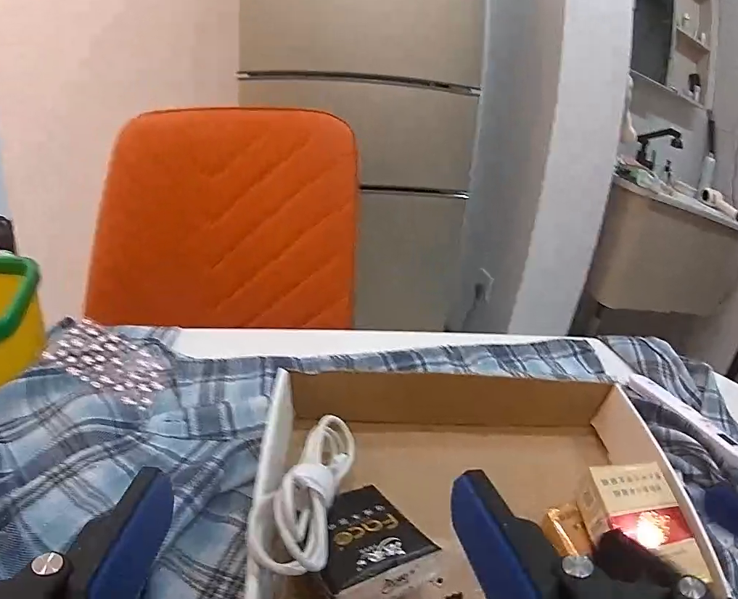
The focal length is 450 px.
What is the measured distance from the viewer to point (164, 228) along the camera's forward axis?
53.2 cm

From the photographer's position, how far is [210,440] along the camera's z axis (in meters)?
0.251

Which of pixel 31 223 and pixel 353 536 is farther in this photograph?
pixel 31 223

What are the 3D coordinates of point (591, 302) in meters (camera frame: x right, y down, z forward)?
(0.778, -0.012, 1.418)

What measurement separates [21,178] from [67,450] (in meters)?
1.553

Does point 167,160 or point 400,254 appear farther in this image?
point 400,254

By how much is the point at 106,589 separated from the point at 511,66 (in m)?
1.472

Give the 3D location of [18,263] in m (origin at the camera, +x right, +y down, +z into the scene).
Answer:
(-0.253, -0.036, 0.253)

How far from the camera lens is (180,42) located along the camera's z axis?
1.135 meters

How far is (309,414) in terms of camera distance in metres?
0.273

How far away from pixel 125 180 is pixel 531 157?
40.83 inches

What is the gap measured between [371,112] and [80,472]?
2.867 feet

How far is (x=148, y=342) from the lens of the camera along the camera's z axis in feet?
1.033

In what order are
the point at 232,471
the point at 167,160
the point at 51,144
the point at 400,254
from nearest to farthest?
1. the point at 232,471
2. the point at 167,160
3. the point at 400,254
4. the point at 51,144

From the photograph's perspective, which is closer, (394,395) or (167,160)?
(394,395)

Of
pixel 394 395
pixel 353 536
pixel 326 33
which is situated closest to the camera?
pixel 353 536

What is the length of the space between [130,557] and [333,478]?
0.134 m

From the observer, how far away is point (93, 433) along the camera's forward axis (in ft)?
0.675

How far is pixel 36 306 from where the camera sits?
0.822 feet

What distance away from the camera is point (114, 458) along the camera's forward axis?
0.201 m

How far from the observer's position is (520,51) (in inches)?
44.84

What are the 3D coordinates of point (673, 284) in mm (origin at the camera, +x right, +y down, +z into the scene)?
(1113, -92, 1347)

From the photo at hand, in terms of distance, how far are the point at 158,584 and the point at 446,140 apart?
96.7 centimetres
